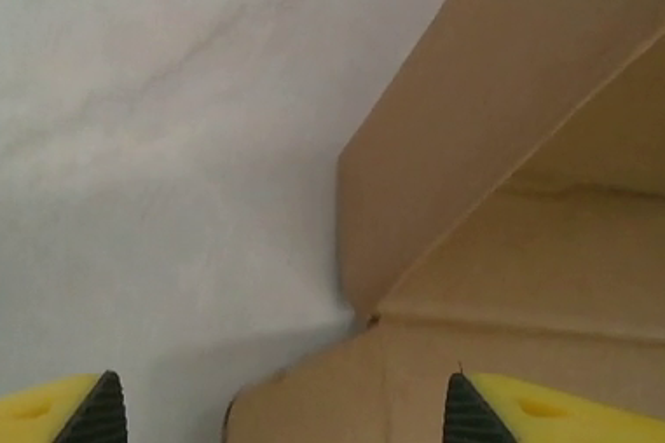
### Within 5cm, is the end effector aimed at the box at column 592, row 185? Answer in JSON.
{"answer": false}

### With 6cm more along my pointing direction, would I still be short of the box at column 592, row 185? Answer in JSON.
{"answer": true}

